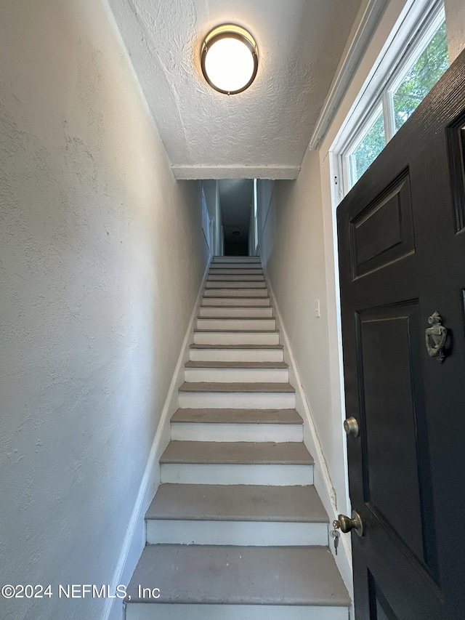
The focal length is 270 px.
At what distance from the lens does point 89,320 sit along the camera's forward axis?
2.74 ft

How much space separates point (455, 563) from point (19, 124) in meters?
1.15

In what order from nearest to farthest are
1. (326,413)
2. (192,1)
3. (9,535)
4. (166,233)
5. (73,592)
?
(9,535) → (73,592) → (192,1) → (326,413) → (166,233)

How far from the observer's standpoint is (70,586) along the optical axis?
0.73m

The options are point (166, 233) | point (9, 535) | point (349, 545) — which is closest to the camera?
point (9, 535)

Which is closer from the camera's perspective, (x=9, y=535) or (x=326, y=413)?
(x=9, y=535)

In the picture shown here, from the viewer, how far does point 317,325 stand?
1.52 m

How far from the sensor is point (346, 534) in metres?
1.16

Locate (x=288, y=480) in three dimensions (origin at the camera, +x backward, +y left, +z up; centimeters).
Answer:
(-156, -33, -100)

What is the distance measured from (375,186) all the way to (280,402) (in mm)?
1673

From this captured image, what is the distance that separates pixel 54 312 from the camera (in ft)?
2.21

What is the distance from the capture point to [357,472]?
0.80 m

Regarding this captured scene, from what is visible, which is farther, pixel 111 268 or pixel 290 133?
pixel 290 133

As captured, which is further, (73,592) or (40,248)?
(73,592)

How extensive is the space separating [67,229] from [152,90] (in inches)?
38.0

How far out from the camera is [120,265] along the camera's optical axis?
107 cm

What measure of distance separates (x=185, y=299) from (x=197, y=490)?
60.3 inches

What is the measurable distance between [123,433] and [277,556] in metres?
0.93

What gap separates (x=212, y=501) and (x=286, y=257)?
1.92 m

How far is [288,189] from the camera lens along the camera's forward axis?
2268 millimetres

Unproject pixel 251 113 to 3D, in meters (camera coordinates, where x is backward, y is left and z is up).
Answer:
(-1.35, -0.09, 0.99)

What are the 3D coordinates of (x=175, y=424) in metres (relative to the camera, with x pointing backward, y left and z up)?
(-1.82, 0.39, -0.78)

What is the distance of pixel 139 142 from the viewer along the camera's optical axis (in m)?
1.26
